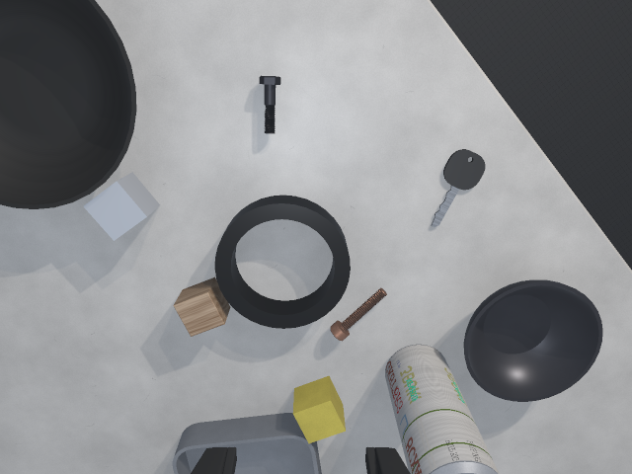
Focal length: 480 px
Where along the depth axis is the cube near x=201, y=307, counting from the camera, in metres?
0.355 m
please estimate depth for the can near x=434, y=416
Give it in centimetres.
31.5 cm
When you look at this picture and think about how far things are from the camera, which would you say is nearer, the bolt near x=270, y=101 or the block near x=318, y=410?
the bolt
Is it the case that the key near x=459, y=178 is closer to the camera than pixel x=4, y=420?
yes
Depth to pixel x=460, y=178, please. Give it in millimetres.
351 mm
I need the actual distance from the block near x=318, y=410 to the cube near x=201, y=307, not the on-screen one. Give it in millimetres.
125 mm
